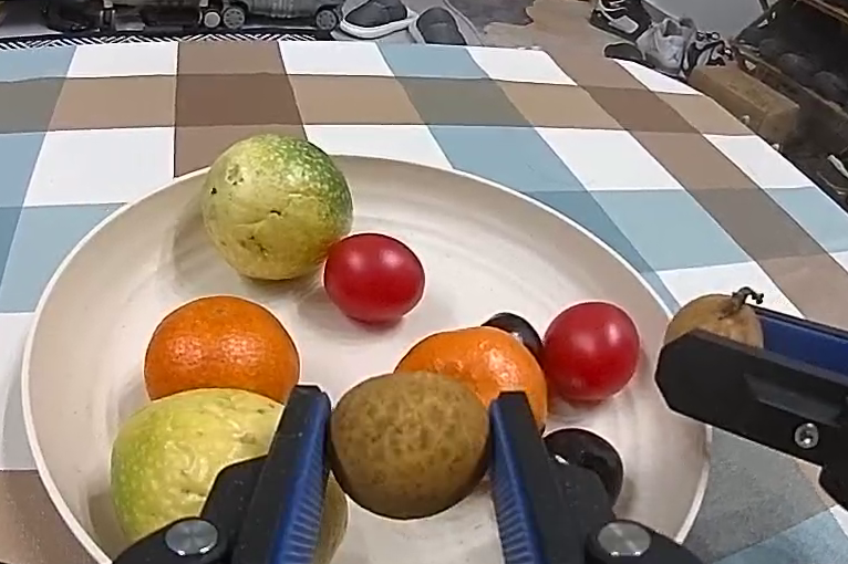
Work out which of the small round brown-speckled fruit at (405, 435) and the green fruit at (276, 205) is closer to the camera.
The small round brown-speckled fruit.
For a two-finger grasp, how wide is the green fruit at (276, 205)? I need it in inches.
Approx. 1.8 inches.
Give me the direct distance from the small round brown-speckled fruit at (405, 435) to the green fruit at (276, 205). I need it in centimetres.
Approx. 11.4 centimetres.
